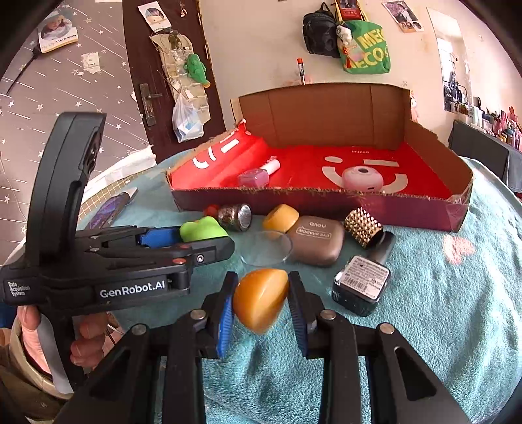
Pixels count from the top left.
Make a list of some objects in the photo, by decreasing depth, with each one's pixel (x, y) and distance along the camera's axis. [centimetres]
cardboard box: [311, 128]; 36.9 cm
pink nail polish bottle: [259, 177]; 26.7 cm
brown eye shadow case: [317, 241]; 15.3 cm
gold studded cap: [367, 231]; 14.7 cm

